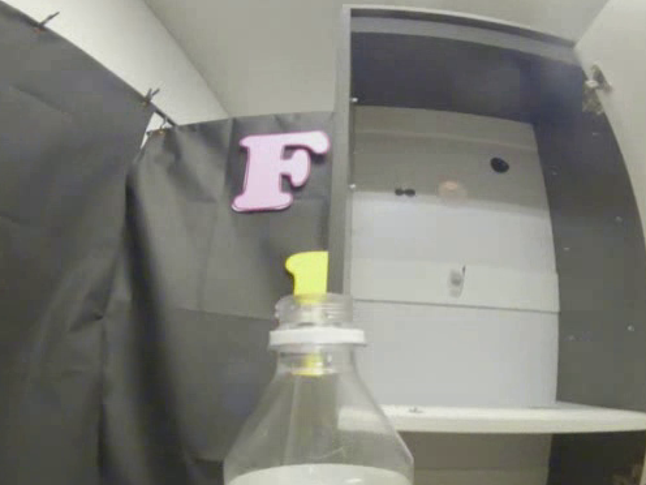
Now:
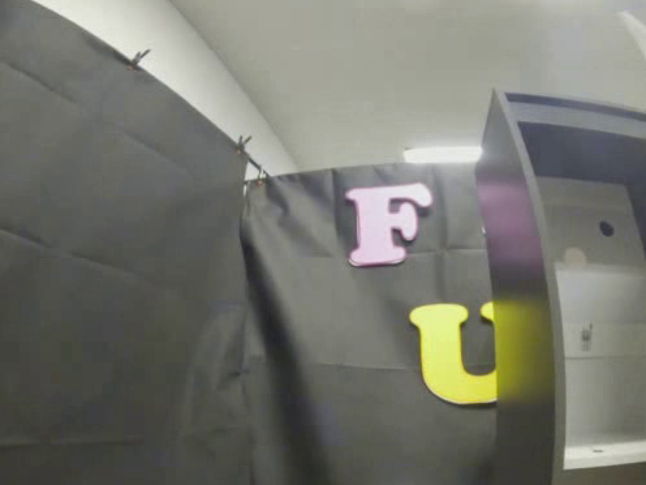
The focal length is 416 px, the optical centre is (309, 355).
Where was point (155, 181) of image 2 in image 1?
[33, 125]
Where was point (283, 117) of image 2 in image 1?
[215, 69]
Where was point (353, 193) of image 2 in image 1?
[248, 140]
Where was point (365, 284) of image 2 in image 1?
[244, 230]
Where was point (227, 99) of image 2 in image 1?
[152, 54]
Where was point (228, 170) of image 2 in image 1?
[128, 120]
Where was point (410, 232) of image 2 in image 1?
[300, 178]
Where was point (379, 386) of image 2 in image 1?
[242, 335]
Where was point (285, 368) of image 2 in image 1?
[148, 314]
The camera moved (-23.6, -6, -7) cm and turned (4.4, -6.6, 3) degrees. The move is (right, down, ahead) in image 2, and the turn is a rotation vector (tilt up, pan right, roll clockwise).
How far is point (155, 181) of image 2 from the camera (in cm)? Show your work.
In image 1: (33, 125)
Lens distortion: too large to triangulate
Estimated depth ≈ 87.4 cm
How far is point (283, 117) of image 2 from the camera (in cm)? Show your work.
In image 1: (215, 69)
Lens distortion: too large to triangulate
Estimated depth ≈ 245.4 cm
